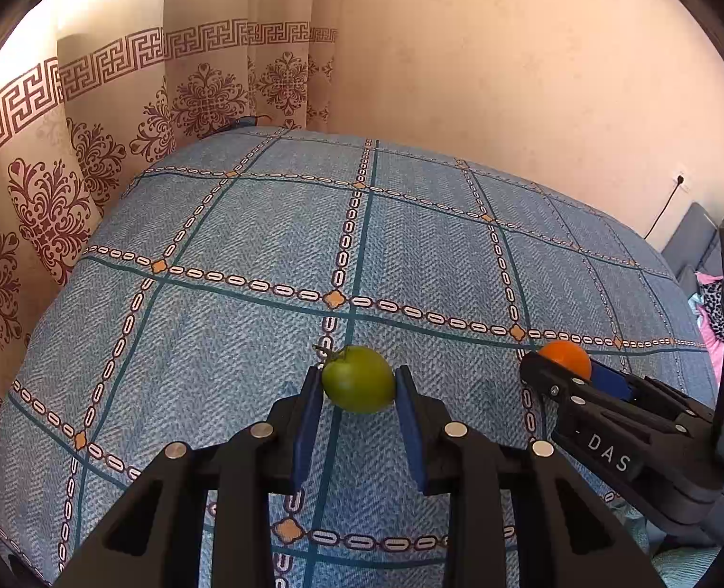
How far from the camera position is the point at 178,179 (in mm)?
235

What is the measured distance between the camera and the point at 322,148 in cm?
31.3

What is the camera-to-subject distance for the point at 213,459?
6.7cm

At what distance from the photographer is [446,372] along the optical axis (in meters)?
0.156

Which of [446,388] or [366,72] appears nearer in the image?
[446,388]

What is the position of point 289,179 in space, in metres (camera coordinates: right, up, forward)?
(-0.067, 0.105, 0.249)

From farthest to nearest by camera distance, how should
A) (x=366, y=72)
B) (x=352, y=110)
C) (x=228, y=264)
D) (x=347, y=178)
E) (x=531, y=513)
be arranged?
1. (x=352, y=110)
2. (x=366, y=72)
3. (x=347, y=178)
4. (x=228, y=264)
5. (x=531, y=513)

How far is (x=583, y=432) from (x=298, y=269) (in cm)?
18.3

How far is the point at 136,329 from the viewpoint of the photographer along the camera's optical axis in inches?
5.46

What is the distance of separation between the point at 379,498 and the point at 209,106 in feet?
1.722

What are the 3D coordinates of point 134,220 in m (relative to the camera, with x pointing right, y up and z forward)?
(-0.196, 0.065, 0.190)

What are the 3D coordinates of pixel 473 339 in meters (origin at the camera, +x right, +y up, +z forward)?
(0.070, -0.028, 0.174)

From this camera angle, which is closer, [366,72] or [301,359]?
[301,359]

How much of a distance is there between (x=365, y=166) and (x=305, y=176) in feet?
0.236

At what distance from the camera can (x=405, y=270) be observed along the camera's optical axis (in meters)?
0.197

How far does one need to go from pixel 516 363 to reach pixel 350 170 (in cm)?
23.2

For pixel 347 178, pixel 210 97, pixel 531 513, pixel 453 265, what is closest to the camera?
pixel 531 513

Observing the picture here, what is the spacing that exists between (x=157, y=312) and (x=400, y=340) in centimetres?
14.9

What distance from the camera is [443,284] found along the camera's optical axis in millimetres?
197

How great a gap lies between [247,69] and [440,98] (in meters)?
0.670

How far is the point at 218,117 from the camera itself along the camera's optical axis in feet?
1.214

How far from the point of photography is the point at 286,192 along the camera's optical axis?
0.773ft

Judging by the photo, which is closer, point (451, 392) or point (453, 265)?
point (451, 392)
